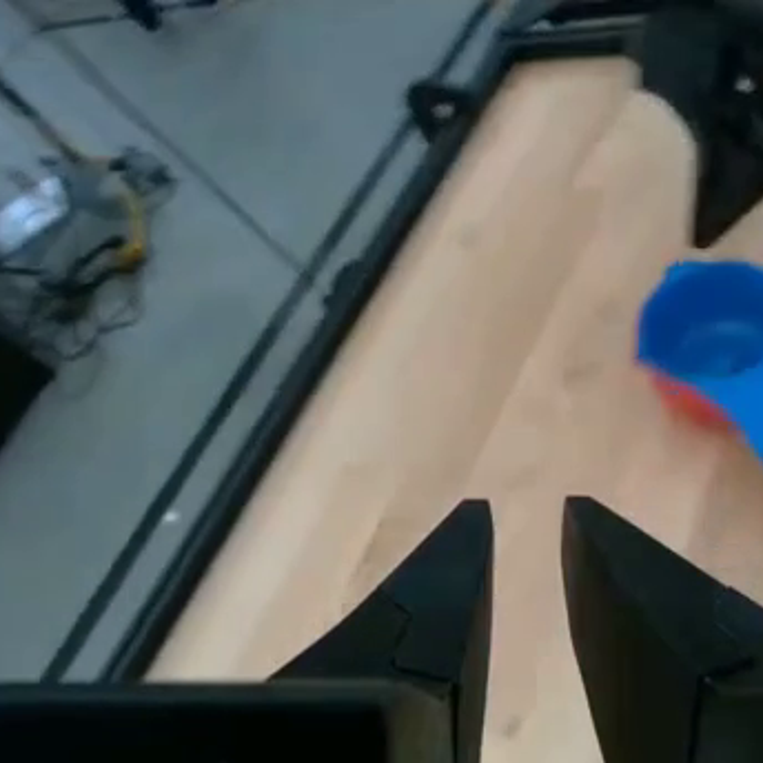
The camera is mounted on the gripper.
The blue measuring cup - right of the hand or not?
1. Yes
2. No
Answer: 1
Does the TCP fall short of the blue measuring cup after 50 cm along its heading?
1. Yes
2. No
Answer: 2
